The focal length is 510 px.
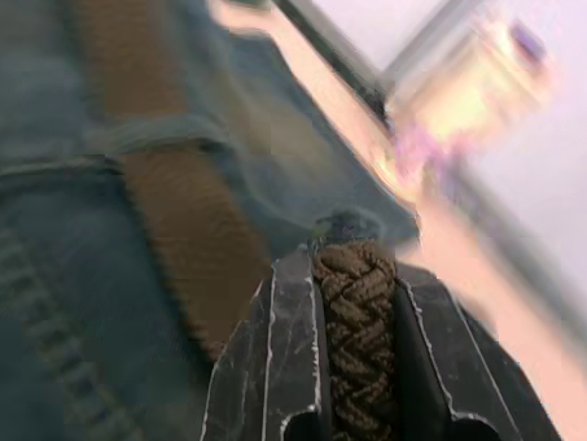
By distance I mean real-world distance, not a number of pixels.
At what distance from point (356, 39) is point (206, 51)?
1.296ft

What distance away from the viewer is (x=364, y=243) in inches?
3.64

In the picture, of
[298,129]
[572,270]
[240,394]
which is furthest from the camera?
[572,270]

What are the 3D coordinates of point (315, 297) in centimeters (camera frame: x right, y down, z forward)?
(0.3, 1.1, 7.6)

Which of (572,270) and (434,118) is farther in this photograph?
(572,270)

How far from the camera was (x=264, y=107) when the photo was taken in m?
0.40

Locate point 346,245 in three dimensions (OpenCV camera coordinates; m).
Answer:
(0.010, 0.005, 0.092)

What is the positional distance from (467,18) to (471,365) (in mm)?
687

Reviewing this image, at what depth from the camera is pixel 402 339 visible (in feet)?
0.25

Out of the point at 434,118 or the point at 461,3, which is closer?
the point at 434,118

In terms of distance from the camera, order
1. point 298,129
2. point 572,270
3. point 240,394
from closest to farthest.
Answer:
point 240,394 < point 298,129 < point 572,270

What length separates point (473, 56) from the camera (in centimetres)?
42.6

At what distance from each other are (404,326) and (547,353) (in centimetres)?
44.1

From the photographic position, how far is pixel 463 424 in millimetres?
60

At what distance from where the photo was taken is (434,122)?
1.606 feet

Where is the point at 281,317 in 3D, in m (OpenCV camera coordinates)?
(-0.002, 0.014, 0.072)

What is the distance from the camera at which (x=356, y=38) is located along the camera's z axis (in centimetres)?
72.0

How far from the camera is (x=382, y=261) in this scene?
8.8 centimetres

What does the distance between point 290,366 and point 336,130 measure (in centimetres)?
42.8

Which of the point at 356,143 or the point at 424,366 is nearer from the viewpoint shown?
the point at 424,366

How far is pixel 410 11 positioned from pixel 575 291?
1.412ft

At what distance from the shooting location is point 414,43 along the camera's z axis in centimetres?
69.0
